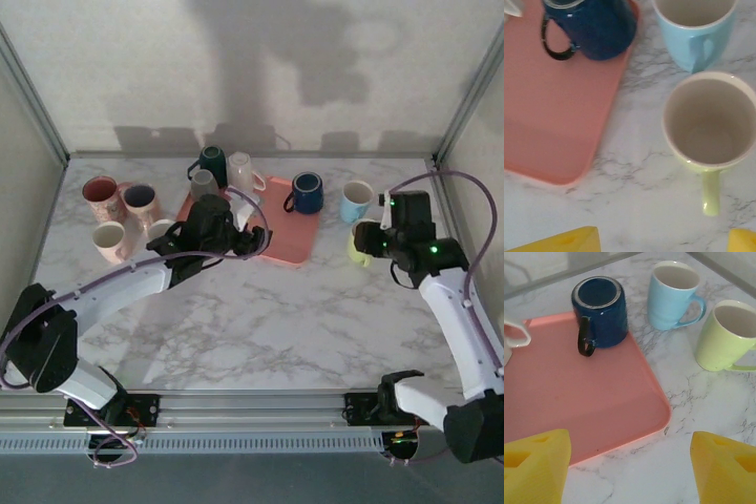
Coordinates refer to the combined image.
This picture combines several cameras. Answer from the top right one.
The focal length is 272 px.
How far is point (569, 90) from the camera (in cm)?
35.7
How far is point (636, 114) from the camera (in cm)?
33.8
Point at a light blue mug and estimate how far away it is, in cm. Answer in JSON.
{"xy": [695, 10], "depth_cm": 29.8}
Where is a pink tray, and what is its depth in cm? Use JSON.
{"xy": [518, 100], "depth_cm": 36.3}
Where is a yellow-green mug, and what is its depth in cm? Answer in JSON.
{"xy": [713, 120], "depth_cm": 31.1}
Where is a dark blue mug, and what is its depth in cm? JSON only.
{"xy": [590, 14], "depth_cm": 28.5}
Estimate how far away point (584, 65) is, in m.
0.364
